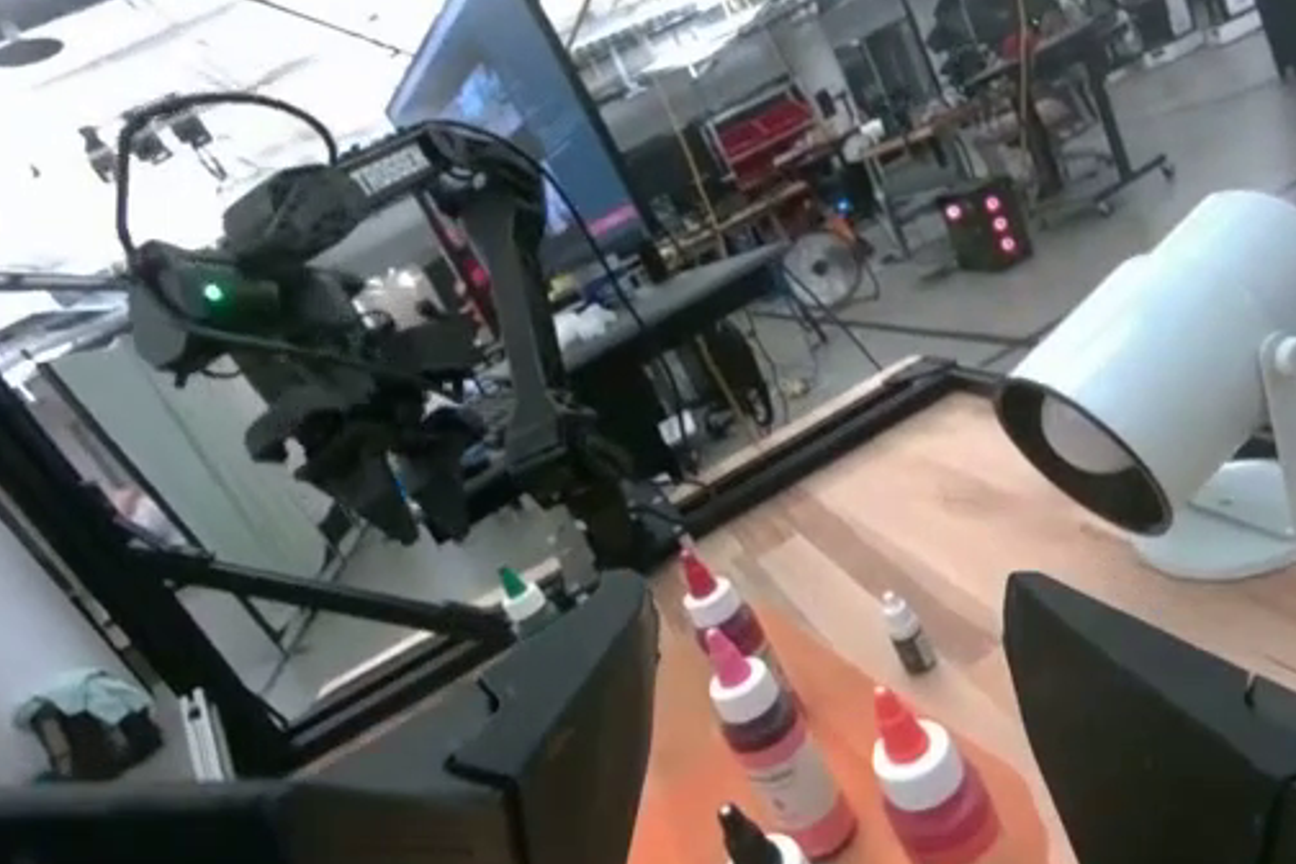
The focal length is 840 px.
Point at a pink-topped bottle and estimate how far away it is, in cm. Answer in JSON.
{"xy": [937, 801], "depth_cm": 26.8}
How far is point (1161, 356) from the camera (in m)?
0.379
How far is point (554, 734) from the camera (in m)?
0.066
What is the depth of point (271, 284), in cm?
52.8
